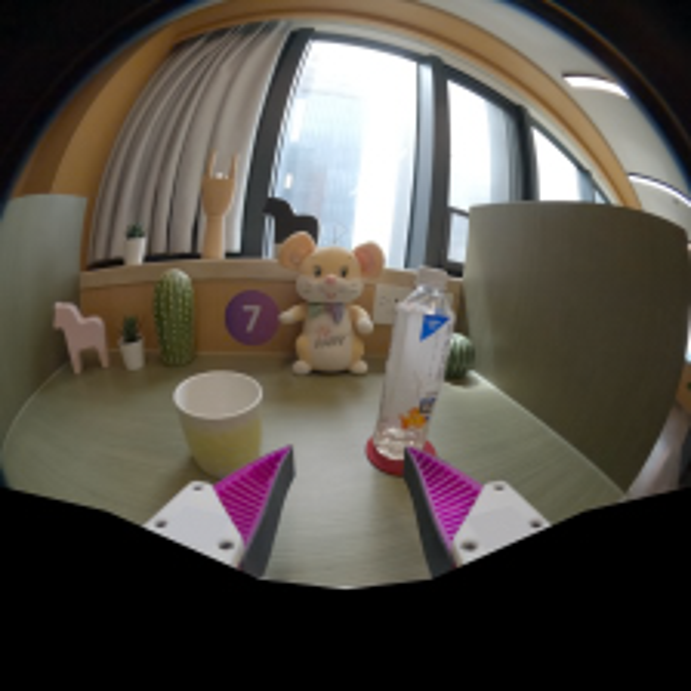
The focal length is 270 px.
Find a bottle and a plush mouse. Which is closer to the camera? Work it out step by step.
Bottle: at (424, 325), depth ≈ 23.9 cm
Plush mouse: at (328, 279), depth ≈ 44.0 cm
Depths: 23.9 < 44.0
Closer to the camera: bottle
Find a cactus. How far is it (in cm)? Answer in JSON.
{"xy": [174, 297], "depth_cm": 41.0}
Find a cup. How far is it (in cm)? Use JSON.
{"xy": [217, 445], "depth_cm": 21.3}
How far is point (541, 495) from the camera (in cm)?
21.8
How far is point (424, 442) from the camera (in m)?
0.296
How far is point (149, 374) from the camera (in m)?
0.410
